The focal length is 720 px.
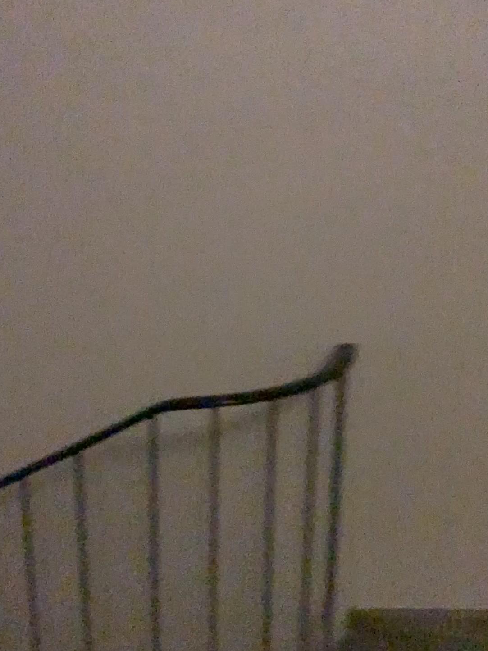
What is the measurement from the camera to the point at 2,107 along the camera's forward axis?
1.81 metres

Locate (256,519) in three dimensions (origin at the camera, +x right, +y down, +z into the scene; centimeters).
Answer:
(4, 57, 211)

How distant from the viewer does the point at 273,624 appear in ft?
7.26

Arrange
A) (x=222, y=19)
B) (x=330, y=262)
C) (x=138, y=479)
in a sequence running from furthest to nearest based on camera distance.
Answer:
(x=138, y=479), (x=330, y=262), (x=222, y=19)

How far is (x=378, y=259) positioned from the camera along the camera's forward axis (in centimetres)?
190

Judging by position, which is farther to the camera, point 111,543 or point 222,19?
point 111,543

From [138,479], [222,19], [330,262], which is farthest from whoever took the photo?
[138,479]

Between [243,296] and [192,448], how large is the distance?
47 cm

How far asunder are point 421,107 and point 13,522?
5.30 ft

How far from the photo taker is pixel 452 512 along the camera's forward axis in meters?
2.10

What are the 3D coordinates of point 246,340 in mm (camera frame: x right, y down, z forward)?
(7, 42, 1968)

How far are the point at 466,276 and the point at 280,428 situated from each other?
2.16 ft

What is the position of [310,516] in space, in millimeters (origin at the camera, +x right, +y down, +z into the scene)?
(197, 564, 2107)

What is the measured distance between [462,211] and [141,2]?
943mm

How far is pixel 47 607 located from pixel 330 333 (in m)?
1.20

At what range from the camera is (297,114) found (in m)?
1.81

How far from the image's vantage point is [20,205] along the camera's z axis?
6.14 feet

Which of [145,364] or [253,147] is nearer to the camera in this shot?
[253,147]

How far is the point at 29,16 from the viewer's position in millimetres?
1758

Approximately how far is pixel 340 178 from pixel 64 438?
3.44 feet

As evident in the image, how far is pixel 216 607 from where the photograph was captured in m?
2.18

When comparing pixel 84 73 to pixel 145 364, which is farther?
pixel 145 364

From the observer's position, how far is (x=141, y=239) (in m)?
1.90
